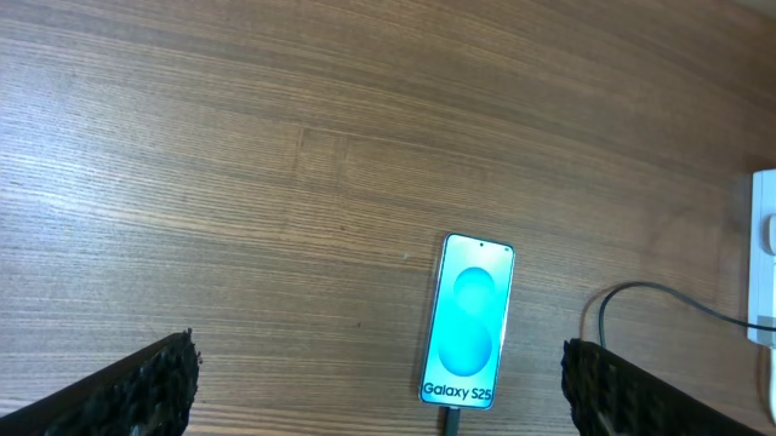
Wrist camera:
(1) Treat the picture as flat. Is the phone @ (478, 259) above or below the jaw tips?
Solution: Above.
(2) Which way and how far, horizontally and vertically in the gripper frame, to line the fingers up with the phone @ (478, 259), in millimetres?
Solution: 80 millimetres right / 115 millimetres down.
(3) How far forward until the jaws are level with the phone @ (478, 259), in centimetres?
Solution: 22.8 centimetres.
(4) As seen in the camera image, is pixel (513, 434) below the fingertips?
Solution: Yes.
